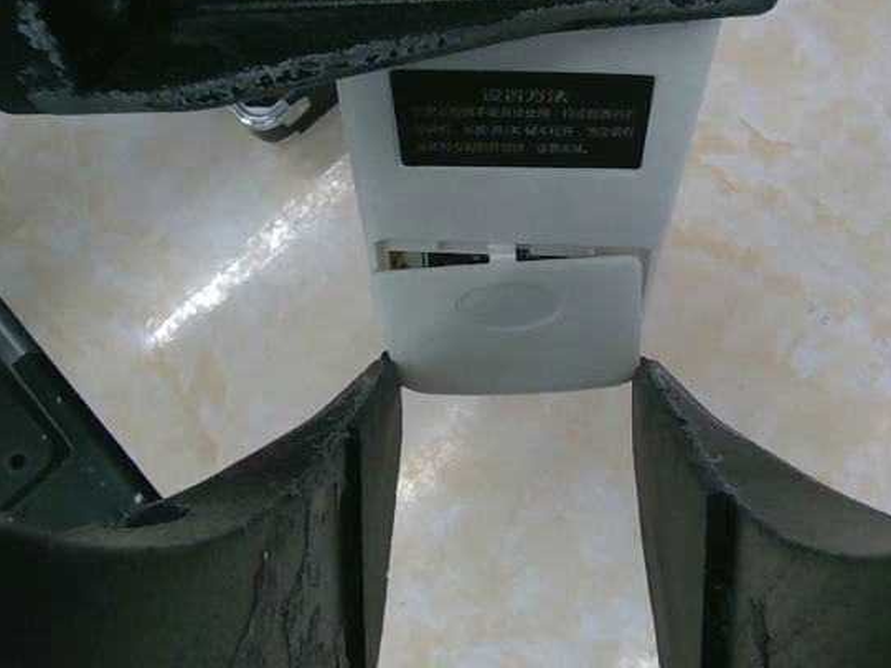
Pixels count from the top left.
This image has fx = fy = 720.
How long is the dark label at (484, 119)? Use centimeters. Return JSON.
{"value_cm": 3.6}
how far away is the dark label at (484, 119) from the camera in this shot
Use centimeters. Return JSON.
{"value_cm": 10.2}
